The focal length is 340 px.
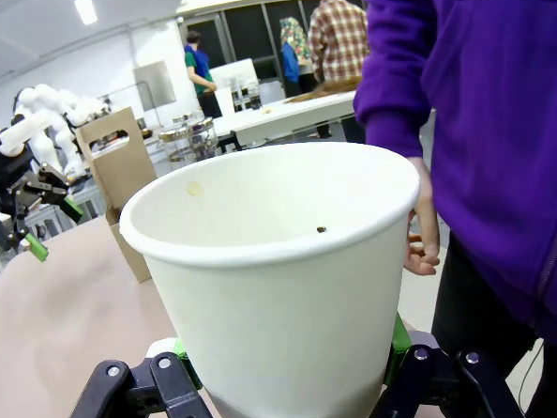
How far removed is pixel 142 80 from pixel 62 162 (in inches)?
144.97

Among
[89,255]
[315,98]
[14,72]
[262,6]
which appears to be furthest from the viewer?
[262,6]

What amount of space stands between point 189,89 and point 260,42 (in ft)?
5.50

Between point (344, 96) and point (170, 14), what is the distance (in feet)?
17.38

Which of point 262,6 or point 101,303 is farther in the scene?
point 262,6

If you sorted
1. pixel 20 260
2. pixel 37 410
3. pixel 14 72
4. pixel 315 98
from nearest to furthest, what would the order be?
1. pixel 37 410
2. pixel 20 260
3. pixel 315 98
4. pixel 14 72

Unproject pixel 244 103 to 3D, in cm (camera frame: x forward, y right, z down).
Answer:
(503.1, -51.5, -160.0)

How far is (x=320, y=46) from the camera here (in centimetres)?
223.5

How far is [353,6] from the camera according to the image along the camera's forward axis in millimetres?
2145

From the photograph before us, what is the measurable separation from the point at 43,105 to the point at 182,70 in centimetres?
460.1

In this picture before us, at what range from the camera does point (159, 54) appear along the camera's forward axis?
5.62m

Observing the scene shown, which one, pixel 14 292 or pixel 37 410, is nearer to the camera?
pixel 37 410

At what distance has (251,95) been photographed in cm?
504.5

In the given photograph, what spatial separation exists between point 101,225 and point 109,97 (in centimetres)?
578.4

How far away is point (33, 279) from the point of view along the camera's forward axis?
1.754 feet

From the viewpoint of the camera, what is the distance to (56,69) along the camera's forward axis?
490.4 cm

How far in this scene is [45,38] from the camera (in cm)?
386.6

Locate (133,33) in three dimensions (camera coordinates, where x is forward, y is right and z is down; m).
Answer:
(5.292, -2.618, -3.224)

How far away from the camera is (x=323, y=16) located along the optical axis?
2.09 meters

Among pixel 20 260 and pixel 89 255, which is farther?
pixel 20 260

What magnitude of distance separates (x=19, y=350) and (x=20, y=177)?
235 mm

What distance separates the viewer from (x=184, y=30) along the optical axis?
5632 millimetres

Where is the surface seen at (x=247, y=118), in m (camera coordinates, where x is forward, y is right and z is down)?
(1.686, -0.157, -0.456)
